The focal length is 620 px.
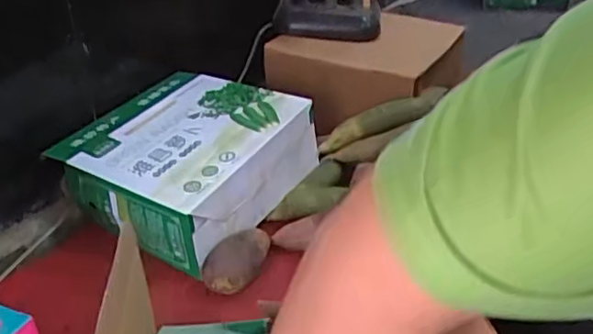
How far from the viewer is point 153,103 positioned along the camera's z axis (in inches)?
46.82

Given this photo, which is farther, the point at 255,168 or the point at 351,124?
the point at 351,124

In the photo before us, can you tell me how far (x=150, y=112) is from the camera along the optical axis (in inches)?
45.24

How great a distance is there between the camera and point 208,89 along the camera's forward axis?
1227mm

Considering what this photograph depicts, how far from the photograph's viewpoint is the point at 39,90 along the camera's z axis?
3.884 ft

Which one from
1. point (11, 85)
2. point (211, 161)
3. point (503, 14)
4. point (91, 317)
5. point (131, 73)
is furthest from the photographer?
point (503, 14)

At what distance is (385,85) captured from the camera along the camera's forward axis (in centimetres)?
133.2

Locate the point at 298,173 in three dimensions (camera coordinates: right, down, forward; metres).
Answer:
(0.004, 0.013, 1.152)

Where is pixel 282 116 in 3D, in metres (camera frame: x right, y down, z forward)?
(-0.025, -0.089, 1.110)

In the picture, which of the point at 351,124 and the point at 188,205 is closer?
the point at 188,205

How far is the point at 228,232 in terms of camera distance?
3.347 feet

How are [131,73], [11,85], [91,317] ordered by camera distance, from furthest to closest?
1. [131,73]
2. [11,85]
3. [91,317]

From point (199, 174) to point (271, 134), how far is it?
0.149 metres

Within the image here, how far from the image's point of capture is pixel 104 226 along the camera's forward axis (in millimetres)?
1063

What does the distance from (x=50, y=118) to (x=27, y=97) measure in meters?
0.055

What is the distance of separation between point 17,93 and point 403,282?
1.075m

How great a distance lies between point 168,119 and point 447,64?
2.425 ft

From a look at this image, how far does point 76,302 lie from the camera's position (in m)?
0.885

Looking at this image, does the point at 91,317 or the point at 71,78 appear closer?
the point at 91,317

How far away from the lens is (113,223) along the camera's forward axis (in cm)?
104.3

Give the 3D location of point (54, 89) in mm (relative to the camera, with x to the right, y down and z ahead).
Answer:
(-469, -150, 1204)

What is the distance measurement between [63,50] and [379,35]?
69.6 cm

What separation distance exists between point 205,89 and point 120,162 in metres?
0.279
